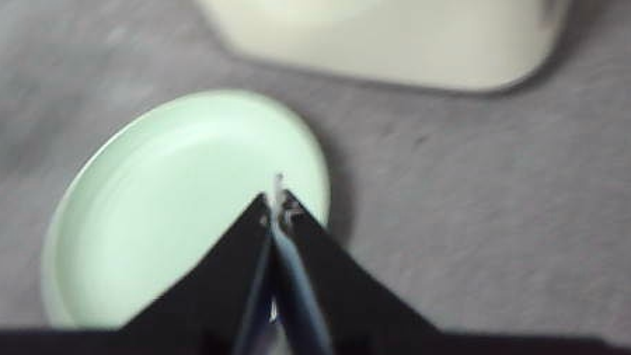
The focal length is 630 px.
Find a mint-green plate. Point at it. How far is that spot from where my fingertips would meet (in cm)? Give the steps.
Where the fingertips would meet: pixel (275, 208), depth ≈ 13.4 cm
Mint-green plate: pixel (160, 192), depth ≈ 45.7 cm
Ahead = object depth − fingertip depth = 45.7 − 13.4 = 32.3 cm
Right of the fingertips ≈ -8.4 cm
Down from the fingertips ≈ 5.1 cm
Distance = √(ahead² + right² + down²) = √(32.3² + (-8.4)² + 5.1²) = 33.8 cm
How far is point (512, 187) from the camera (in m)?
0.375
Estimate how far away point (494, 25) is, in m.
0.356
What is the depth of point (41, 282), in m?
0.451
